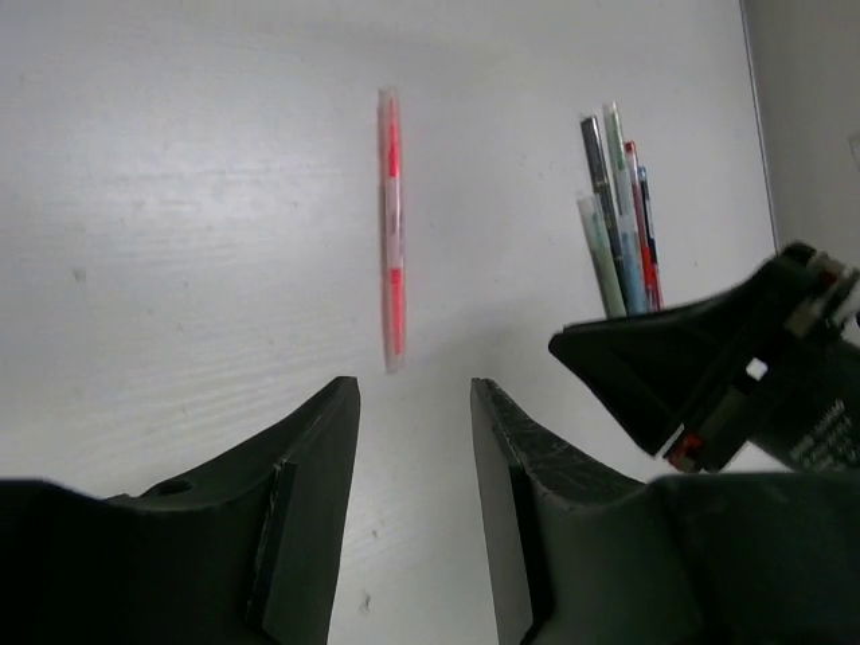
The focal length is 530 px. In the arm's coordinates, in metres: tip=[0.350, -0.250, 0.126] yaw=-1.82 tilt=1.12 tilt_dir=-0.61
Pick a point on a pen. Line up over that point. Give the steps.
Pen: pixel (390, 106)
Going straight down, the gripper lands at: (274, 388)
Error right in the picture ≈ 0.057 m
Error up in the picture ≈ 0.153 m
Picture right, in the arm's axes = (cos(yaw), sin(yaw)) = (cos(-1.82), sin(-1.82)) = (-0.247, -0.969)
Picture up, in the arm's axes = (-sin(yaw), cos(yaw)) = (0.969, -0.247)
Move = error right · picture right + error up · picture up = 0.057 · (-0.247, -0.969) + 0.153 · (0.969, -0.247) = (0.134, -0.093) m
Goal = tip + move = (0.350, -0.250) + (0.134, -0.093) = (0.484, -0.343) m
Distance to move = √(0.134² + (-0.093)²) = 0.163 m
Already lined up (within 0.02 m)? 0.163 ≥ 0.02, so no
